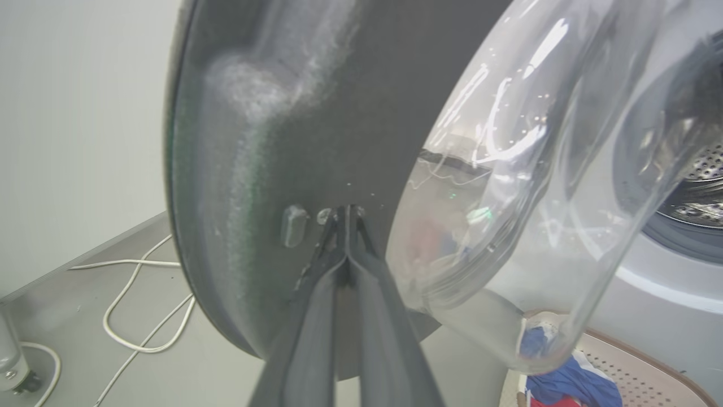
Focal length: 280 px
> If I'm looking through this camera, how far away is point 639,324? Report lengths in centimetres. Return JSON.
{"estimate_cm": 47.1}
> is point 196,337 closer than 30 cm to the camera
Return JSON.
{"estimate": false}
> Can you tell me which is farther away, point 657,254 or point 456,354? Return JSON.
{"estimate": "point 456,354"}
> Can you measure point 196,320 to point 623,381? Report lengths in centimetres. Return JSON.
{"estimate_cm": 84.6}
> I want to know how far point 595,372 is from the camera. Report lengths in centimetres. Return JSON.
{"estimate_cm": 46.5}
